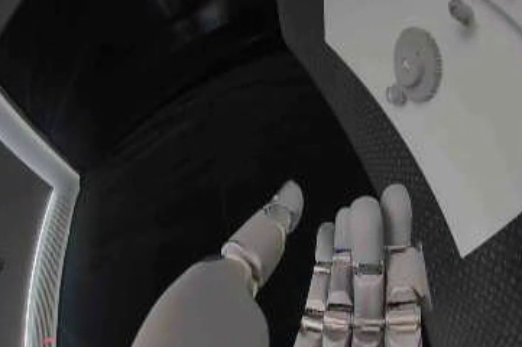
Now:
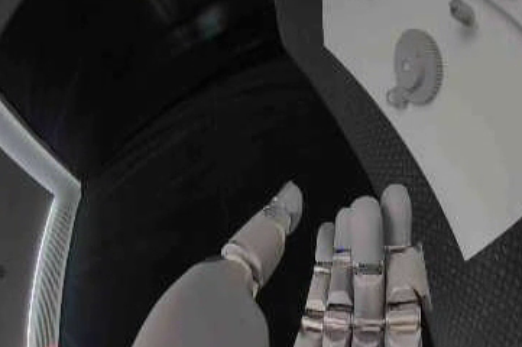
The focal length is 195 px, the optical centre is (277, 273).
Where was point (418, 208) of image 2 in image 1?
[416, 206]
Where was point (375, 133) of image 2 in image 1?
[374, 131]
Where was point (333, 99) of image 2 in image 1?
[333, 95]
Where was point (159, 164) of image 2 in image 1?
[159, 157]
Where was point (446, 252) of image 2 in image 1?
[443, 250]
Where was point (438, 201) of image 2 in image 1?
[436, 199]
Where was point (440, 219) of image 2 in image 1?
[437, 217]
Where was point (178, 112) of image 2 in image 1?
[179, 105]
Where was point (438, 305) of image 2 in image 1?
[435, 303]
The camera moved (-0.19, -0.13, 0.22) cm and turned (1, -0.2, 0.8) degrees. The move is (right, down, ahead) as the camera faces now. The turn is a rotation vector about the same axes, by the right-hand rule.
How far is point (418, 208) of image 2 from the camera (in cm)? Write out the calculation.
Same point in image 1: (416, 206)
Lens distortion: too large to triangulate
Depth by eye: about 20.9 cm
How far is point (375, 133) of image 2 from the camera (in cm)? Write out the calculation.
Same point in image 1: (374, 131)
Lens distortion: too large to triangulate
Depth by eye: about 25.8 cm
